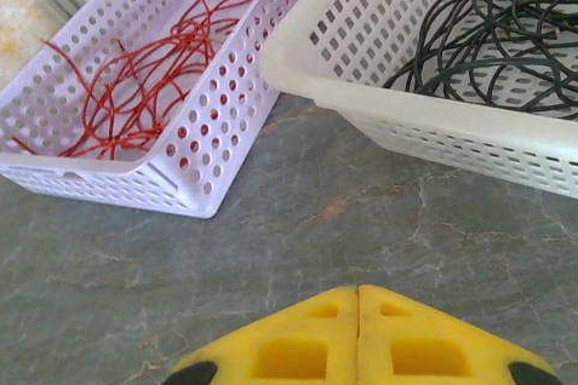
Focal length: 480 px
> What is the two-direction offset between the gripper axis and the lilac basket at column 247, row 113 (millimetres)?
Left: 90 mm, then down: 78 mm.
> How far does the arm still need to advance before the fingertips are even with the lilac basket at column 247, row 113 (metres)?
0.276 m.
